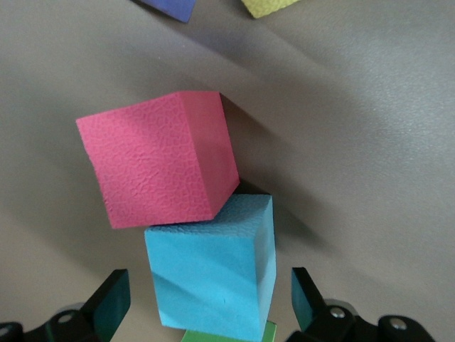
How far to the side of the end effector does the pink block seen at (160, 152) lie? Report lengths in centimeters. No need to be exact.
left by 2
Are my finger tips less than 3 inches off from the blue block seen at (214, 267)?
yes
